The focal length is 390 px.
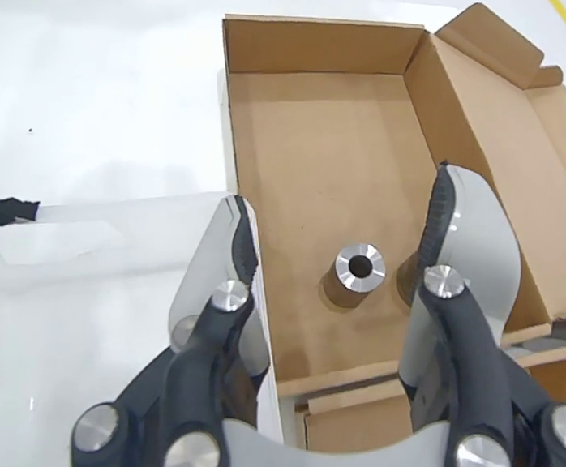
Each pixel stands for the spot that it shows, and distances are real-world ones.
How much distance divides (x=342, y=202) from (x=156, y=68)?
237 millimetres

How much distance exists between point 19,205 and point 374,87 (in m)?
0.342

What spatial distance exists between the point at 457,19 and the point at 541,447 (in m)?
0.428

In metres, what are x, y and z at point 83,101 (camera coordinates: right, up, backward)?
(-0.188, 0.124, -0.387)

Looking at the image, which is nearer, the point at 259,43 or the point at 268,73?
the point at 259,43

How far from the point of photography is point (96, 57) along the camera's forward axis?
41.0 centimetres

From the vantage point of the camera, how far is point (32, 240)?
0.842ft

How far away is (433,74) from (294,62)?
0.148 m

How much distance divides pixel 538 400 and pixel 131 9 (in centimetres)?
51.5

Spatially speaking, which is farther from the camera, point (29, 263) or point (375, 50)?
point (375, 50)

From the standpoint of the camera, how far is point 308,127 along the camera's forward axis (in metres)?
0.393

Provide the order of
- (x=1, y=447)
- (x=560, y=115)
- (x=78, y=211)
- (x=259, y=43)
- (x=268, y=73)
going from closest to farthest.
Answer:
(x=78, y=211) < (x=1, y=447) < (x=259, y=43) < (x=268, y=73) < (x=560, y=115)

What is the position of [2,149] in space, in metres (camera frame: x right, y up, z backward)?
(-0.239, 0.072, -0.362)

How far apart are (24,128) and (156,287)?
194 mm

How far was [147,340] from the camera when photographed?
1.013 feet

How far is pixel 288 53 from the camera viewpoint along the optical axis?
39.3cm

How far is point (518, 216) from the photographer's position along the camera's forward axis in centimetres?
29.8

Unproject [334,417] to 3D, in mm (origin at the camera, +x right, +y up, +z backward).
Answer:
(36, -134, -292)

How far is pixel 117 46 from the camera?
1.368ft

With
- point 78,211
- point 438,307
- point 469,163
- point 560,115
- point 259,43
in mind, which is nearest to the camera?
point 438,307

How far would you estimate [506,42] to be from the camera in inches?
15.92

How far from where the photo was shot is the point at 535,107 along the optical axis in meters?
0.461
